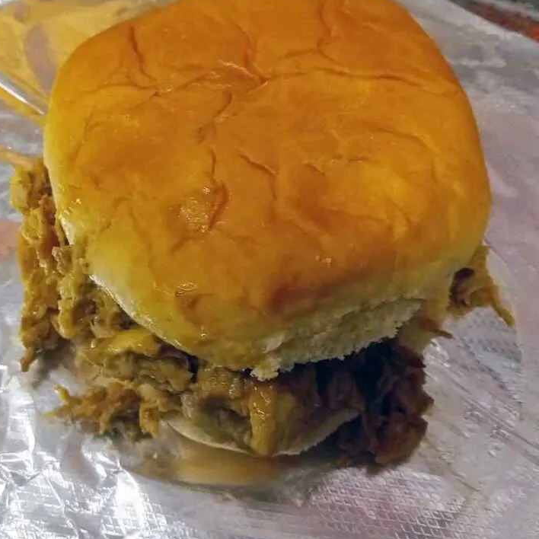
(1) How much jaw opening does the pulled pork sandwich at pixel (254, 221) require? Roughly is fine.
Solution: 105mm
